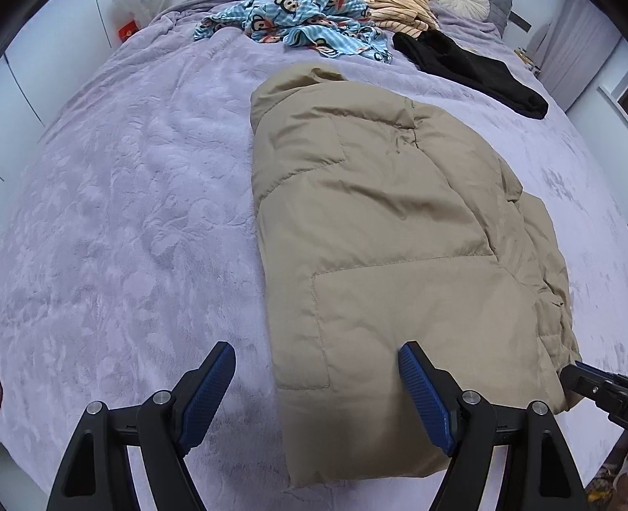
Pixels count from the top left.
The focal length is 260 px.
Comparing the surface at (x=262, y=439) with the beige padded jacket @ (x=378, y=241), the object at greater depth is the surface at (x=262, y=439).
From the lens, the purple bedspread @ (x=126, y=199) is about 25 centimeters away.
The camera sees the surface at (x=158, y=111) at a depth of 31 centimeters.
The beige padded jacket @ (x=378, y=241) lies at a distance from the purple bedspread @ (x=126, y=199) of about 29 centimeters.
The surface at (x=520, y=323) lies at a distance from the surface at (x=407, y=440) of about 10 centimeters.
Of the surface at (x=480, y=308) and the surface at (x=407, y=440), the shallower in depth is the surface at (x=407, y=440).
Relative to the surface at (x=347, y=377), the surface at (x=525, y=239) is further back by 6 centimeters.
